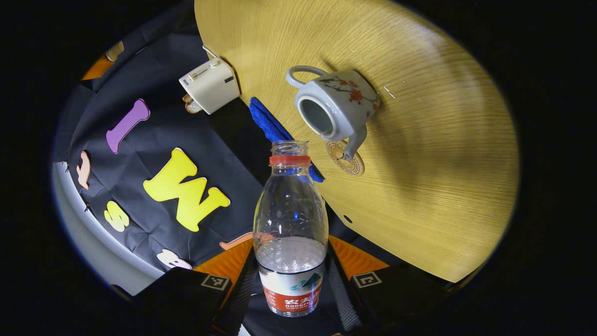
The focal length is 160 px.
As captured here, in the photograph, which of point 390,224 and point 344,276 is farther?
point 390,224

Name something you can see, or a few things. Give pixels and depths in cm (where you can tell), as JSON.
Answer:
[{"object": "water bottle", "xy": [290, 224]}, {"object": "open teapot", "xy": [334, 106], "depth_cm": 8.7}]

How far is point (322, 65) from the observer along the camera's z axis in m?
0.123

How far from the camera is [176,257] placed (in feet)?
1.712

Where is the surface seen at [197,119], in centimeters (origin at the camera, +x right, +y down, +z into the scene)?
(-38.4, -21.6, 48.7)

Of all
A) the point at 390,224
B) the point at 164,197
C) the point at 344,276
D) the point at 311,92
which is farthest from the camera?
the point at 164,197

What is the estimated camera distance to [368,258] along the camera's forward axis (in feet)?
0.280

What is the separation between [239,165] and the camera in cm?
55.3

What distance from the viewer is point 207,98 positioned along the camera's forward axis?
14.48 inches

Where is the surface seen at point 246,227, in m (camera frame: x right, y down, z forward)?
(-0.224, 0.288, 0.603)

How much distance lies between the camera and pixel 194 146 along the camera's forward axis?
1.629 feet

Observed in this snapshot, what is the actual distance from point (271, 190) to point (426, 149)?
0.130 m

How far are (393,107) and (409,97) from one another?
2.2 centimetres

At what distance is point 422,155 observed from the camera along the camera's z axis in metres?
0.107

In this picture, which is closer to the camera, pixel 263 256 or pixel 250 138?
pixel 263 256

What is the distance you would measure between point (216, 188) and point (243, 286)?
56.0 centimetres

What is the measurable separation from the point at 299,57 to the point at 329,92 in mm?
104

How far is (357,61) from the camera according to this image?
0.089m
